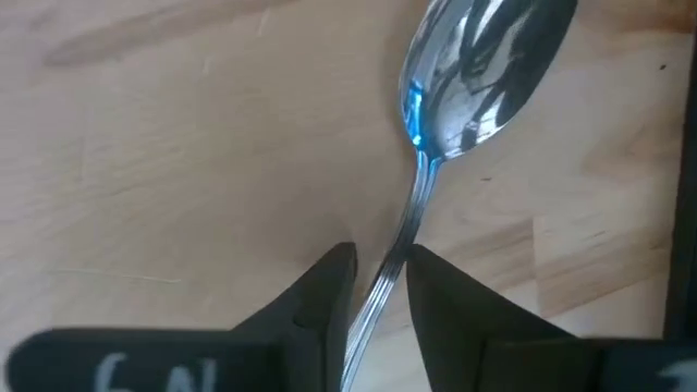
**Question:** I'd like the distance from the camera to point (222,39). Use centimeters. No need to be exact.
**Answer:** 9 centimeters.

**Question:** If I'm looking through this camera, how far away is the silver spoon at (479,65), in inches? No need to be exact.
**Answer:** 4 inches.

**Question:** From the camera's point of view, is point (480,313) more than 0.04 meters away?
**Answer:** Yes.

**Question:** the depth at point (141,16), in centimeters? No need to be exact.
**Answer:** 8 centimeters.

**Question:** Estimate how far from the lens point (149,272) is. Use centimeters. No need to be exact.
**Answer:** 10 centimeters.

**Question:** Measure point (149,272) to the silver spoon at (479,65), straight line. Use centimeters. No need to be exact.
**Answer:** 10 centimeters.

